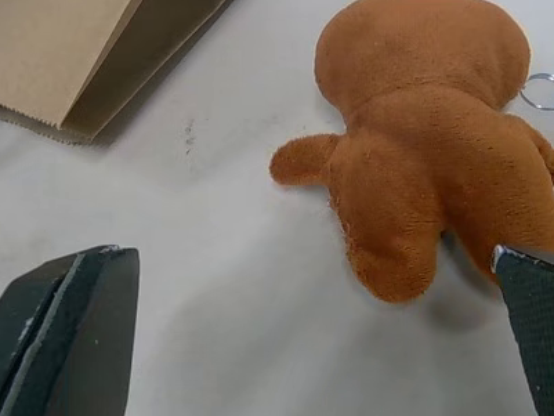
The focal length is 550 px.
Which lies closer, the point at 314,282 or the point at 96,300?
the point at 96,300

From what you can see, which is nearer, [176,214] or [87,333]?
[87,333]

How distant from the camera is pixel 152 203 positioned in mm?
181

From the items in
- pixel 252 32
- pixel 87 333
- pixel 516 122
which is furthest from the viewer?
pixel 252 32

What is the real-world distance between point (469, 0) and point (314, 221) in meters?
0.085

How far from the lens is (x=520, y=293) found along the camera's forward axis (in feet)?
0.317

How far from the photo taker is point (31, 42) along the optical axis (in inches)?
7.27

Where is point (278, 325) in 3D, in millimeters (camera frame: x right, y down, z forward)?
(0, 34, 157)

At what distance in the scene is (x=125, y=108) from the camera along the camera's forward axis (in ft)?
0.668

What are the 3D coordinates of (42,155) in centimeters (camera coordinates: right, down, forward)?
(-8.5, -1.9, 19.3)

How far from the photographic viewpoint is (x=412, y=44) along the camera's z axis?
163 mm

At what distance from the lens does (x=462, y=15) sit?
0.549 ft

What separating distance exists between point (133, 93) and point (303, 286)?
97mm

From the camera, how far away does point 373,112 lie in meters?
0.153

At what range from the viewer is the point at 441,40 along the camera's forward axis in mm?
163

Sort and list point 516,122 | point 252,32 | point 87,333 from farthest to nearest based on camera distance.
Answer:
point 252,32 > point 516,122 > point 87,333

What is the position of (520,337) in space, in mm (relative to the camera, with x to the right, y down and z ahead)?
(43, 23, 97)

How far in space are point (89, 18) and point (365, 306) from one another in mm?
129

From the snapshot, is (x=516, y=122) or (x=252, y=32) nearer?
(x=516, y=122)

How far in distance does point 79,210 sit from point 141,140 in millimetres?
35

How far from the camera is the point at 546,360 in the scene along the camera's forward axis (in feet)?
0.287

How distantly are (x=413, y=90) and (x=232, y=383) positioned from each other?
0.094 m

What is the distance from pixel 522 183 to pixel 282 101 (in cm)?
9.7
